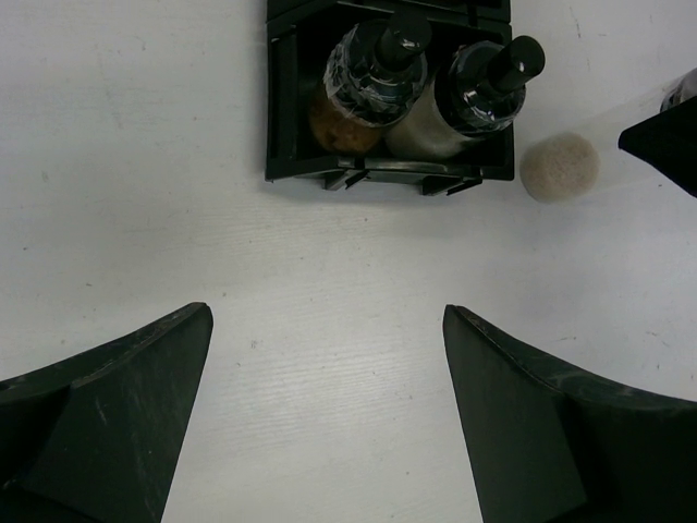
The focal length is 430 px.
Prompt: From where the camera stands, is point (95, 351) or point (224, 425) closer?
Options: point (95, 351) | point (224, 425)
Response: point (95, 351)

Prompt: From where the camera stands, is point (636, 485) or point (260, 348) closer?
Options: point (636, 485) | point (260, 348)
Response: point (636, 485)

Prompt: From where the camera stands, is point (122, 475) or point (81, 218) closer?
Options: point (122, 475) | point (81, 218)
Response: point (122, 475)

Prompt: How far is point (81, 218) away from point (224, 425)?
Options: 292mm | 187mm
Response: 187mm

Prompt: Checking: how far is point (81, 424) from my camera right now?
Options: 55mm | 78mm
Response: 78mm

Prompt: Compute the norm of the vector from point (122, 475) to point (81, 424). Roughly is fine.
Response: 22mm.

